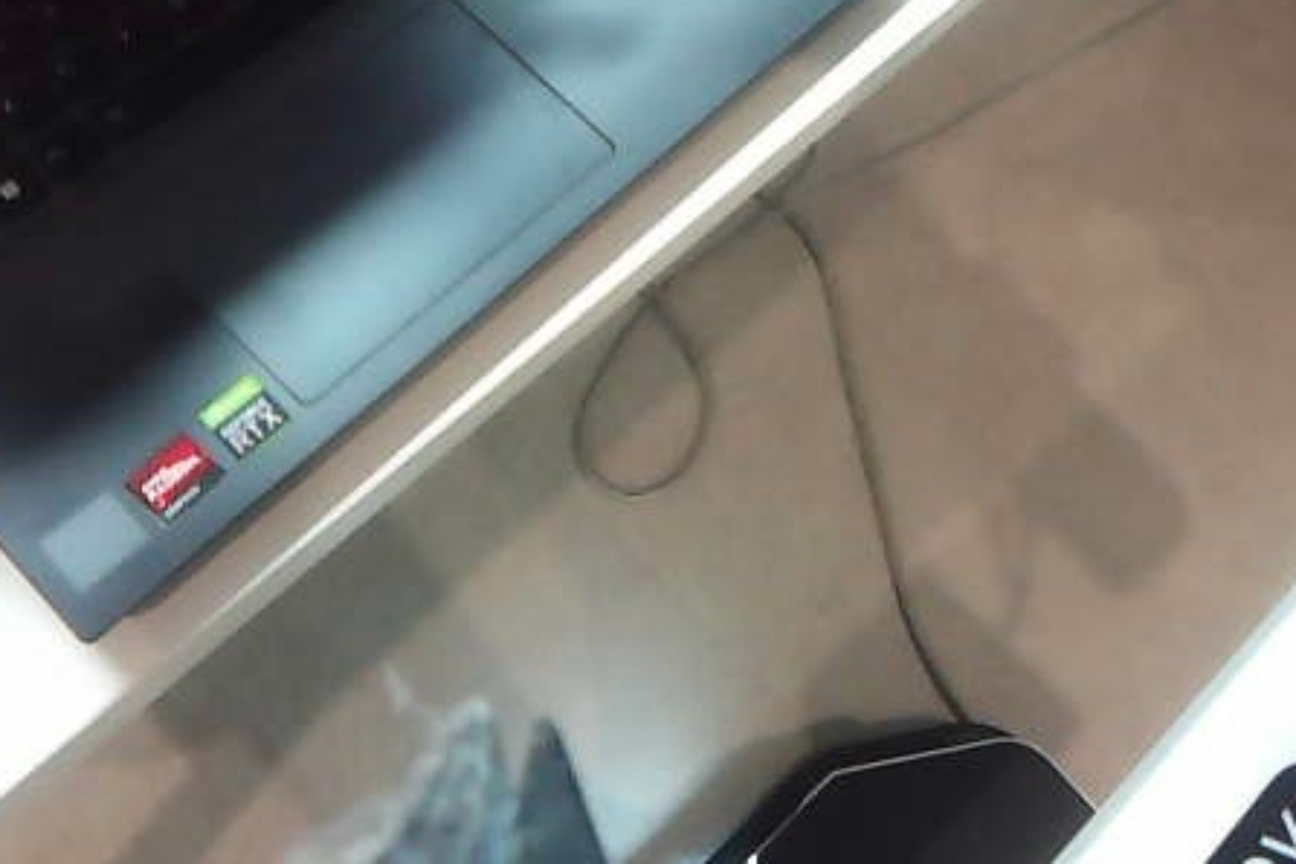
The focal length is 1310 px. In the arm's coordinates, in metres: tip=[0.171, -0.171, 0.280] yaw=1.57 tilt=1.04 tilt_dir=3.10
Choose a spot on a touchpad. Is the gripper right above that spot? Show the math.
Touchpad: at (381, 181)
Spot straight below the gripper: below the picture
Gap right in the picture ≈ -0.048 m
Gap up in the picture ≈ 0.193 m
Picture right, in the arm's axes = (cos(yaw), sin(yaw)) = (cos(1.57), sin(1.57)) = (0.001, 1.000)
Picture up, in the arm's axes = (-sin(yaw), cos(yaw)) = (-1.000, 0.001)
Move = gap right · picture right + gap up · picture up = -0.048 · (0.001, 1.000) + 0.193 · (-1.000, 0.001) = (-0.193, -0.048) m
Goal = tip + move = (0.171, -0.171) + (-0.193, -0.048) = (-0.022, -0.219) m
Length of the move = √((-0.193)² + (-0.048)²) = 0.199 m
Lined up (within 0.02 m)? 0.199 ≥ 0.02, so no
